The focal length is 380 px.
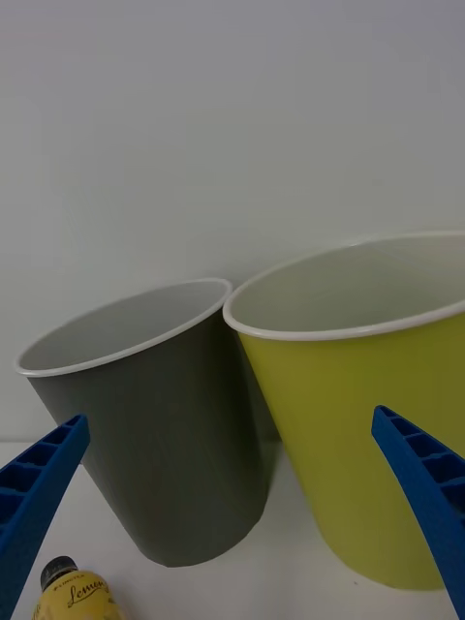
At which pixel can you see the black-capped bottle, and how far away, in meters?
(78, 596), 0.286 meters

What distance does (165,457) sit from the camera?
1.006ft

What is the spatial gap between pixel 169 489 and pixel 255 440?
0.324ft

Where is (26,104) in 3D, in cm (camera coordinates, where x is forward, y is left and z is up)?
(43.2, 23.5, 23.8)

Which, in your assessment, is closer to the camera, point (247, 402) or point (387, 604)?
point (387, 604)

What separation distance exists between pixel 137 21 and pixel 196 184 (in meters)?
0.160

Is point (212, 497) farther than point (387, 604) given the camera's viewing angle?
Yes

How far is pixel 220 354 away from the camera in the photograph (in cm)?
31.5

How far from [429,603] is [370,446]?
0.147 m

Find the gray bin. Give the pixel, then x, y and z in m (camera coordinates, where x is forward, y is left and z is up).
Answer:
[156,436], at (0.298, 0.059, -0.099)

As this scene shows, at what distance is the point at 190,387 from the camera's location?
0.968 ft

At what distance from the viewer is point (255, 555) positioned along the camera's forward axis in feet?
1.135

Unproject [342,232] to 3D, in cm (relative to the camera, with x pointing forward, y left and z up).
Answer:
(37.2, -10.9, 7.6)

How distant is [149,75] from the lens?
377mm

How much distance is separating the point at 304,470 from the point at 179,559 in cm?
16.5

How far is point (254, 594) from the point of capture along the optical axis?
31.3 centimetres

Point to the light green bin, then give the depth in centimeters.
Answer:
(334, 426), 23.6 centimeters

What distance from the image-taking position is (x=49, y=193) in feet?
1.531

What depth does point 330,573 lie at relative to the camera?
1.024ft
